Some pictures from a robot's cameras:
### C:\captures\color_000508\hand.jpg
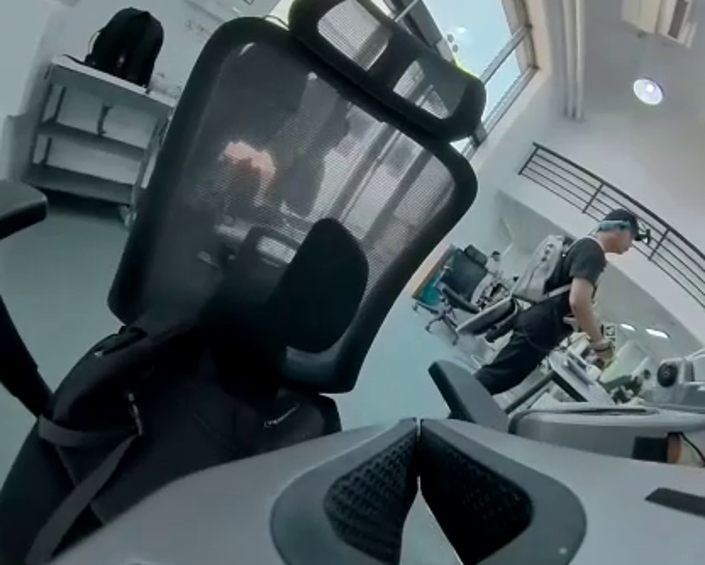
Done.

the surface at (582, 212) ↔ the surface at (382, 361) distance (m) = 4.75
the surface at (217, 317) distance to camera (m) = 0.42
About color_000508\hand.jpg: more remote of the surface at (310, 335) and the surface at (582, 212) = surface at (582, 212)
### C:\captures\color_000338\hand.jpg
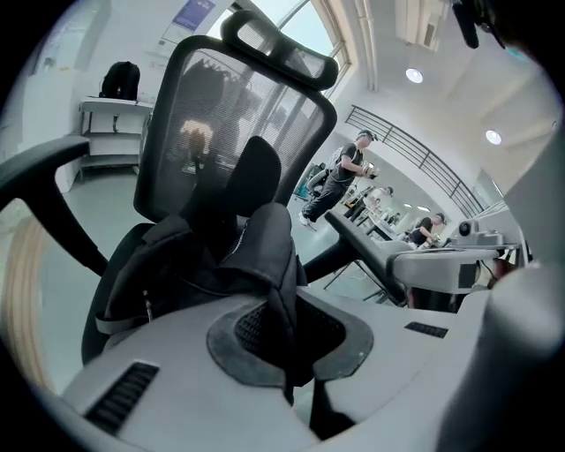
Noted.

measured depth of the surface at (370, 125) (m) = 3.63
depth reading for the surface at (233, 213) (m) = 0.40
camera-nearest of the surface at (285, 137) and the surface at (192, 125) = surface at (192, 125)
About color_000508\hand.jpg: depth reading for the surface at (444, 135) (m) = 0.40
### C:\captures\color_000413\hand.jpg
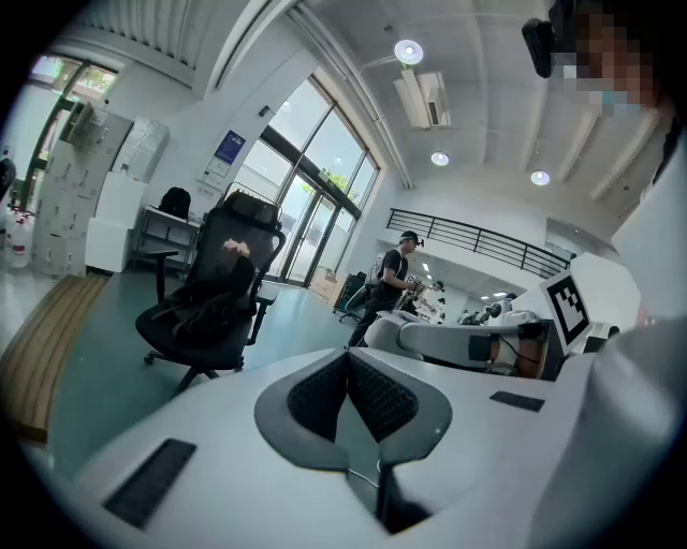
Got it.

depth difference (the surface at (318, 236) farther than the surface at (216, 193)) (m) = 2.28
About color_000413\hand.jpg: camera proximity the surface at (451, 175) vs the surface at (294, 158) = surface at (294, 158)
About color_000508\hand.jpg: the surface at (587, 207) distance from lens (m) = 3.45
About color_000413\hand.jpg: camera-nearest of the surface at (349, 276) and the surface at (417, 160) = surface at (349, 276)
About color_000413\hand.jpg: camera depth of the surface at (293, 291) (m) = 3.79
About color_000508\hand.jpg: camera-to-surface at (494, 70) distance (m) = 2.81
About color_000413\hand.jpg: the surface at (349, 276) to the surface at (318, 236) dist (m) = 1.36
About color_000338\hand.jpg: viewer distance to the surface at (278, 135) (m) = 0.35
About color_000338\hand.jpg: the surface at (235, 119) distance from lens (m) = 0.28
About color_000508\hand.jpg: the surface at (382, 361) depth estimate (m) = 1.84
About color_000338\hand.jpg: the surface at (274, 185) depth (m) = 0.40
